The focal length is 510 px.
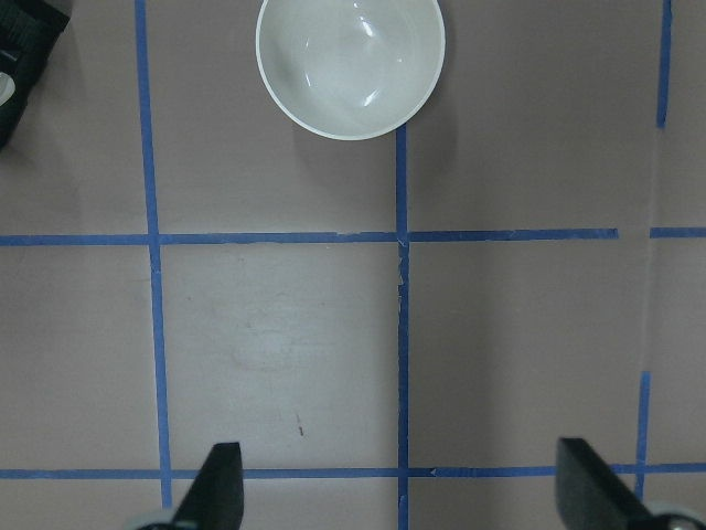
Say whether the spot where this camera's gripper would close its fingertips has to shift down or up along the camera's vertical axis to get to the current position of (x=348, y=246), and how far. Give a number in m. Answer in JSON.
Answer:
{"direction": "up", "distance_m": 0.077}

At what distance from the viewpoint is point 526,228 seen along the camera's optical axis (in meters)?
0.491

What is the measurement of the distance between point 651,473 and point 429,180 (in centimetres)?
37.4

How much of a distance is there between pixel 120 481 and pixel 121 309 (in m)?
0.179

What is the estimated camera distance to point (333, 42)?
47.1 cm

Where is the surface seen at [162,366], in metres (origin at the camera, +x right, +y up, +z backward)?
(-0.192, -0.098, -0.507)

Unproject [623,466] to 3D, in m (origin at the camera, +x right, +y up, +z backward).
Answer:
(0.272, -0.203, -0.519)

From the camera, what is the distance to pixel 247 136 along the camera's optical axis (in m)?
0.483

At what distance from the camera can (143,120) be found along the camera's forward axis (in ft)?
1.574

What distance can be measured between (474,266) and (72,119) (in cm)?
40.6

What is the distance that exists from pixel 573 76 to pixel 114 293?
18.98 inches

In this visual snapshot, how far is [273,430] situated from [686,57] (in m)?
0.531

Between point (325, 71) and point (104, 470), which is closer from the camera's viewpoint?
point (325, 71)

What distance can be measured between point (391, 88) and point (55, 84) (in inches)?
12.30

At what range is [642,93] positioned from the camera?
47.6cm

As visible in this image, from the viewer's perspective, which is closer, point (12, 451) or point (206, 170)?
point (206, 170)

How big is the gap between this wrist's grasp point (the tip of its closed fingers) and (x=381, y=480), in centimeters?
39.5

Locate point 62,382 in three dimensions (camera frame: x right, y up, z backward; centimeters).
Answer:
(-29.3, -11.5, -50.9)

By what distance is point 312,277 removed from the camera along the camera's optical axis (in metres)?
0.497

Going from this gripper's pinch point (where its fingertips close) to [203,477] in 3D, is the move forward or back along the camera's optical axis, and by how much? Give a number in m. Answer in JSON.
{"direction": "back", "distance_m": 0.037}

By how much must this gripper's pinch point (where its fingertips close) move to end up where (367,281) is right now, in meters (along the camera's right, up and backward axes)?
(-0.001, 0.044, -0.337)

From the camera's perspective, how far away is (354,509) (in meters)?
0.524

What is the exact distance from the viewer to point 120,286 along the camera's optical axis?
498 millimetres

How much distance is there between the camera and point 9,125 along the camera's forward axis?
0.466 metres
